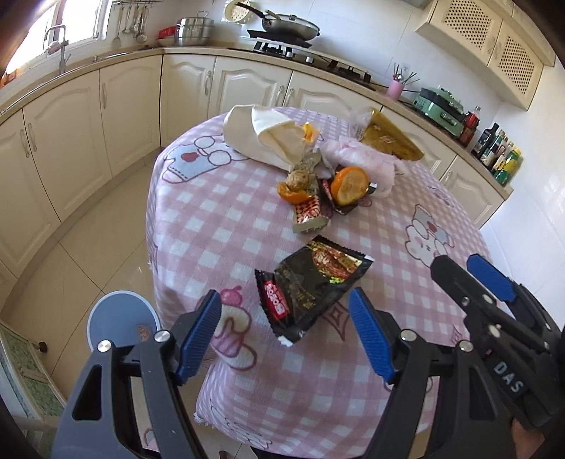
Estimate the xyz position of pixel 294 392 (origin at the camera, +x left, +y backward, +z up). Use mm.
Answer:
(-6, -104, -92)

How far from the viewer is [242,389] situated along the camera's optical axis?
0.110m

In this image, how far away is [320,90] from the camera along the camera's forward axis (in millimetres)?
761

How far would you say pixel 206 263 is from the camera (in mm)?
142

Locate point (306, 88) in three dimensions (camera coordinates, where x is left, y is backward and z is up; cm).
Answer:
(-9.5, -77.4, 63.0)

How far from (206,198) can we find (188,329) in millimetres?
129

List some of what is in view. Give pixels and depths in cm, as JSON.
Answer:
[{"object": "cream bag", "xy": [265, 136], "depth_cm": 19.1}, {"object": "red-and-white wrapper", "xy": [309, 215], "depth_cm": 18.5}, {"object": "blue bin", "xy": [120, 318], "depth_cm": 51.8}, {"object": "pink checked cloth", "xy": [219, 240], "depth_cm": 15.7}, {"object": "black snack wrapper", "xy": [311, 282], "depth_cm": 13.4}]

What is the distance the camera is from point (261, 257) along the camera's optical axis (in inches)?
6.19

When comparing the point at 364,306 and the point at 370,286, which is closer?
the point at 364,306

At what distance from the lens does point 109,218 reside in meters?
0.889

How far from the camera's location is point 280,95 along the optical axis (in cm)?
83.0

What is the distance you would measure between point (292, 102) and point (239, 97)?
0.274 metres

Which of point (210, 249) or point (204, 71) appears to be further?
point (204, 71)

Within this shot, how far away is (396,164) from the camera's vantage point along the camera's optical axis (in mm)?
237

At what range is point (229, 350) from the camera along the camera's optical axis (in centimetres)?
11.2

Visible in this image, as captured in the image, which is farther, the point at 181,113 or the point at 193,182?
the point at 181,113

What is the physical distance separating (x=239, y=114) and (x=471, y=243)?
1.357 feet
